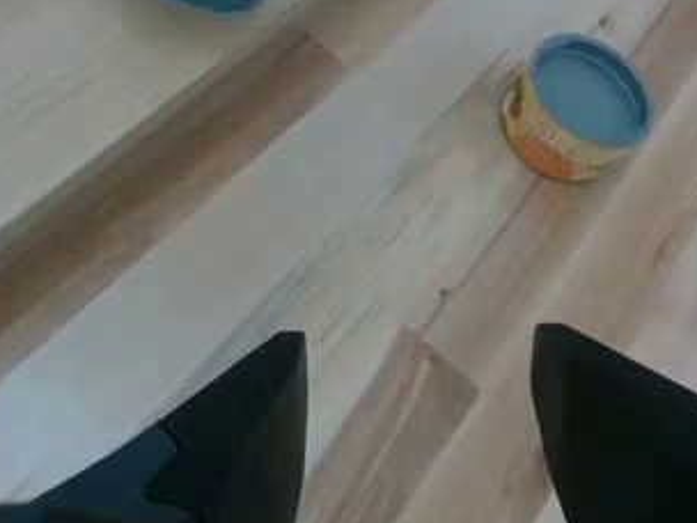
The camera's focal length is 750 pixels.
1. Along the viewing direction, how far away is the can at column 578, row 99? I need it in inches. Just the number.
14
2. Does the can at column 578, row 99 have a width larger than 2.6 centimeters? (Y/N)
Y
